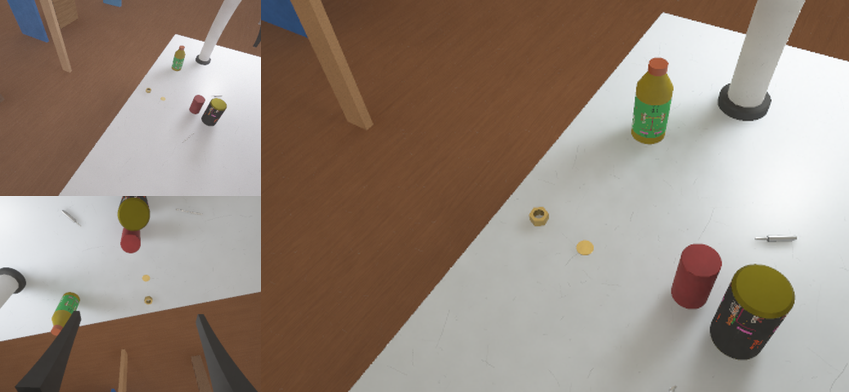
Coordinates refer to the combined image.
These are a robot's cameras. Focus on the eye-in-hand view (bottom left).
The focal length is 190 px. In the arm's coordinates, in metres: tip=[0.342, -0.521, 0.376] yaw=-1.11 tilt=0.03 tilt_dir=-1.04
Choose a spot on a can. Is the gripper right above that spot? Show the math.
Can: pixel (133, 210)
Where the gripper would land: (137, 212)
Gap right in the image ≈ -0.007 m
Gap up in the image ≈ 0.004 m
Image right, in the arm's axes = (cos(yaw), sin(yaw)) = (cos(-1.11), sin(-1.11)) = (0.445, -0.896)
Image up, in the arm's axes = (-sin(yaw), cos(yaw)) = (0.896, 0.445)
Move = gap right * image right + gap up * image up = -0.007 * (0.445, -0.896) + 0.004 * (0.896, 0.445) = (0.000, 0.008) m
Target = tip + move = (0.342, -0.521) + (0.000, 0.008) = (0.342, -0.513) m
Distance to move = sqrt(0.000^2 + 0.008^2) = 0.008 m
Lined up (within 0.02 m)? 0.008 < 0.02, so yes
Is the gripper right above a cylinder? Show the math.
Cylinder: pixel (130, 240)
Where the gripper would land: (137, 212)
Gap right in the image ≈ -0.015 m
Gap up in the image ≈ -0.075 m
Image right, in the arm's axes = (cos(yaw), sin(yaw)) = (cos(-1.11), sin(-1.11)) = (0.445, -0.896)
Image up, in the arm's axes = (-sin(yaw), cos(yaw)) = (0.896, 0.445)
Move = gap right * image right + gap up * image up = -0.015 * (0.445, -0.896) + (-0.075) * (0.896, 0.445) = (-0.074, -0.020) m
Target = tip + move = (0.342, -0.521) + (-0.074, -0.020) = (0.268, -0.541) m
Distance to move = sqrt((-0.074)^2 + (-0.020)^2) = 0.077 m
Lined up (within 0.02 m)? 0.077 >= 0.02, so no
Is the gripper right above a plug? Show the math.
Plug: pixel (70, 217)
Where the gripper would land: (137, 212)
Gap right in the image ≈ -0.173 m
Gap up in the image ≈ -0.043 m
Image right, in the arm's axes = (cos(yaw), sin(yaw)) = (cos(-1.11), sin(-1.11)) = (0.445, -0.896)
Image up, in the arm's axes = (-sin(yaw), cos(yaw)) = (0.896, 0.445)
Move = gap right * image right + gap up * image up = -0.173 * (0.445, -0.896) + (-0.043) * (0.896, 0.445) = (-0.116, 0.136) m
Target = tip + move = (0.342, -0.521) + (-0.116, 0.136) = (0.226, -0.385) m
Distance to move = sqrt((-0.116)^2 + 0.136^2) = 0.179 m
Lined up (within 0.02 m)? 0.179 >= 0.02, so no
